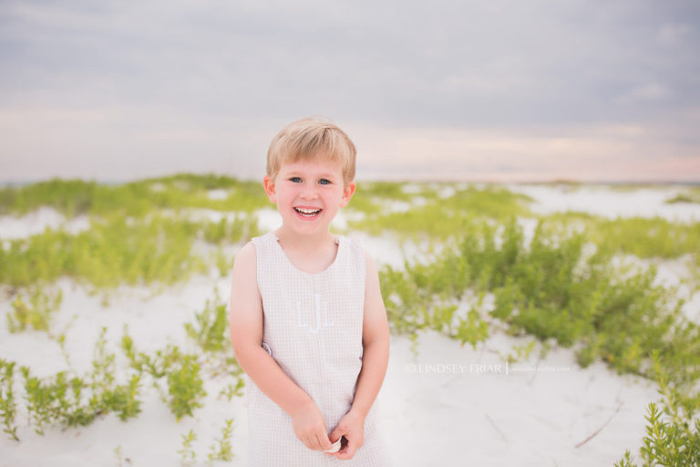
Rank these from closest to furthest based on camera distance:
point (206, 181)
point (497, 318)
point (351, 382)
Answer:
point (351, 382) < point (497, 318) < point (206, 181)

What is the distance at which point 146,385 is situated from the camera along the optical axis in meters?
2.71

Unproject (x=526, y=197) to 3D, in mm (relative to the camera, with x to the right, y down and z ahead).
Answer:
(6254, -1277, 14930)

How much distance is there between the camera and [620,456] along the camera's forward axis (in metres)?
2.38

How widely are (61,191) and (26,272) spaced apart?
171 inches

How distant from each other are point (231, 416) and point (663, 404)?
281 cm

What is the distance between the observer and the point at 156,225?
5793 mm

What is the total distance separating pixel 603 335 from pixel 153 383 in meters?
3.11

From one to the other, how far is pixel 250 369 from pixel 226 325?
1469 millimetres

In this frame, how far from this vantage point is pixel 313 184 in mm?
1676

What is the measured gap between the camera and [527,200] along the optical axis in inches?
570

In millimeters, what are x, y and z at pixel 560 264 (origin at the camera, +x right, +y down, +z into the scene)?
(1962, 285, 3932)

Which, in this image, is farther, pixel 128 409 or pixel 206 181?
pixel 206 181

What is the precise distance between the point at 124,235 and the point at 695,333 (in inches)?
237

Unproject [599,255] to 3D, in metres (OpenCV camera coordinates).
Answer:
(2.39, 0.21, 4.03)

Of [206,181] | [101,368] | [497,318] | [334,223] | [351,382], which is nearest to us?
[351,382]

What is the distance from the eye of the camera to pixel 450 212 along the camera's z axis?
8.32 metres

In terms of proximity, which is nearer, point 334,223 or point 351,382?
point 351,382

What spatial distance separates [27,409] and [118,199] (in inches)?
222

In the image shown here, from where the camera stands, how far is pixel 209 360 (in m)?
2.96

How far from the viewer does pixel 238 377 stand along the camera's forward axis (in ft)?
9.31

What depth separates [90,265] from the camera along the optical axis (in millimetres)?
3867

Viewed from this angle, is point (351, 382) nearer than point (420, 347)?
Yes
